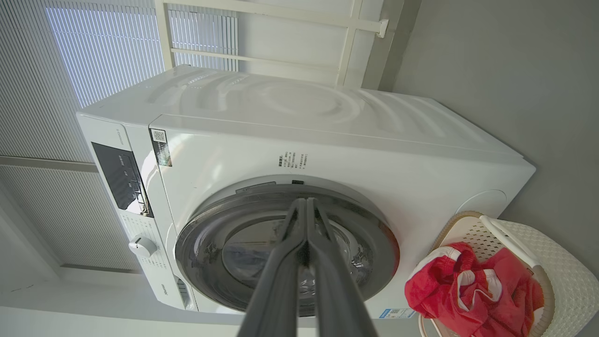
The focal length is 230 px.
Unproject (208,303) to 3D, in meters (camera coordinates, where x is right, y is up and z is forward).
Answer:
(-0.252, -0.389, 0.650)

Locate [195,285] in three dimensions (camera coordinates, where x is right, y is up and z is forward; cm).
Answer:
(-22.7, -26.6, 51.1)

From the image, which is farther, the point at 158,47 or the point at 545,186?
the point at 158,47

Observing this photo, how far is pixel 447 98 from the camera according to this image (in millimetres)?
667

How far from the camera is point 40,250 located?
1.75 metres

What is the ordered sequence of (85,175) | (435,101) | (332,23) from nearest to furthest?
(435,101)
(332,23)
(85,175)

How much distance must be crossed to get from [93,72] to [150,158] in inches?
44.04

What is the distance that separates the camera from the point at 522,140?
436 millimetres

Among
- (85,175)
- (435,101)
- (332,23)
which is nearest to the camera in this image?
(435,101)

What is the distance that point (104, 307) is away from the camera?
175.4cm

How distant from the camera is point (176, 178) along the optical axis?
416 millimetres

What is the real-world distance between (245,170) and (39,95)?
1524mm

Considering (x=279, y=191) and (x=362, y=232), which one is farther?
(x=362, y=232)

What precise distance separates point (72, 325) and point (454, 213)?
100.31 inches

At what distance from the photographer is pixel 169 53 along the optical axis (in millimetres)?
1011

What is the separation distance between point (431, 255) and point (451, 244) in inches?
1.89

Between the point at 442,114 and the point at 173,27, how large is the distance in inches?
44.94

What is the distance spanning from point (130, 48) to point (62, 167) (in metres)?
0.94

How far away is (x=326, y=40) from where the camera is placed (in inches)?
42.18

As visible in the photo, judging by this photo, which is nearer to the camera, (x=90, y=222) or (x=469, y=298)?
(x=469, y=298)

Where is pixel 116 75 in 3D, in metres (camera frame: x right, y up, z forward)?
(-0.887, 0.448, 1.111)

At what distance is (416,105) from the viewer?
24.94 inches

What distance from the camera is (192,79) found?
0.58 m
